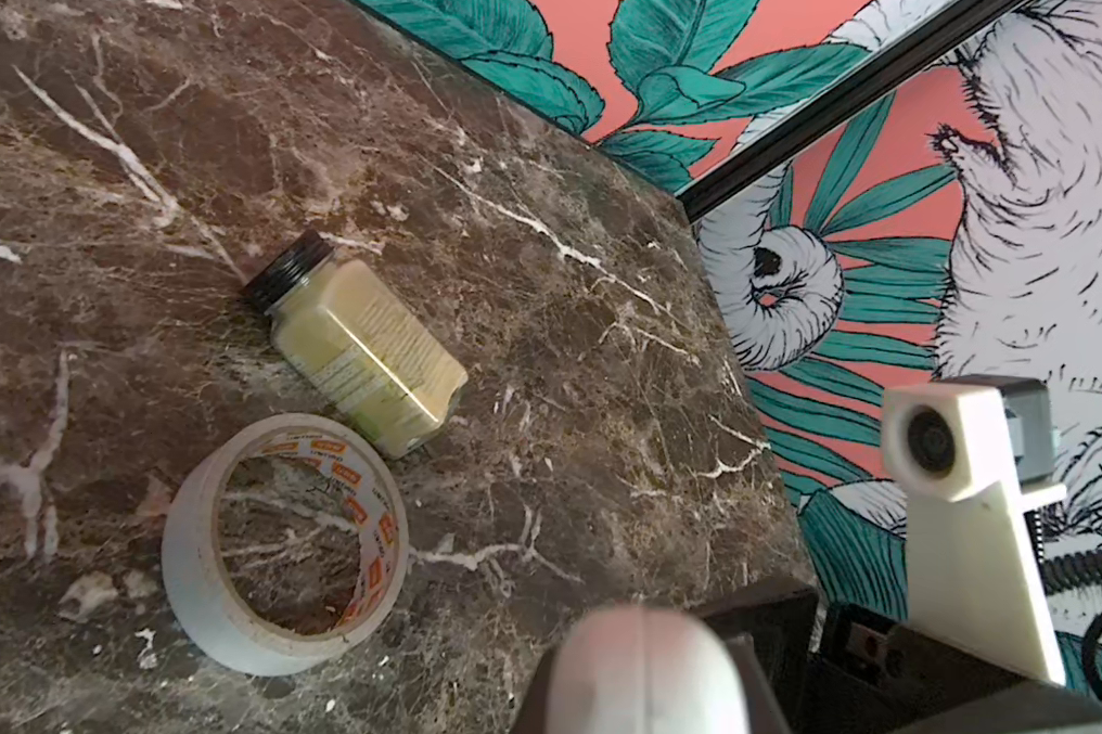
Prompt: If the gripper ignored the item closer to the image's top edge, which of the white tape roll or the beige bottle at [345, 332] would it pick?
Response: The white tape roll

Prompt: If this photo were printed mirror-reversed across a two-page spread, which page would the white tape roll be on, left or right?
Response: Right

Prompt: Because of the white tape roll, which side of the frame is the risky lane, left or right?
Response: Left

